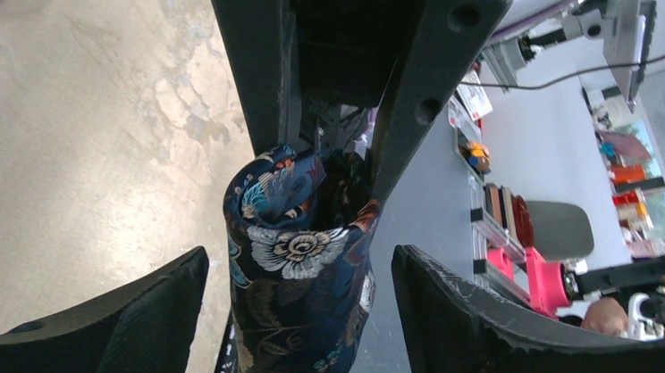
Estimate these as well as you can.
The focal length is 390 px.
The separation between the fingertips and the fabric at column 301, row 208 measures 2.3 centimeters.
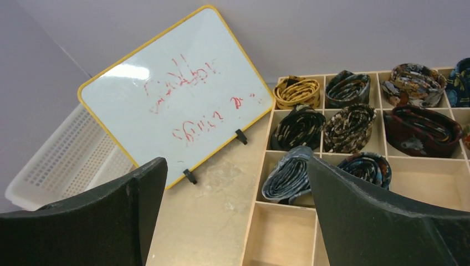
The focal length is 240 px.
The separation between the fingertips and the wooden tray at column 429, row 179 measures 42.7 centimeters.
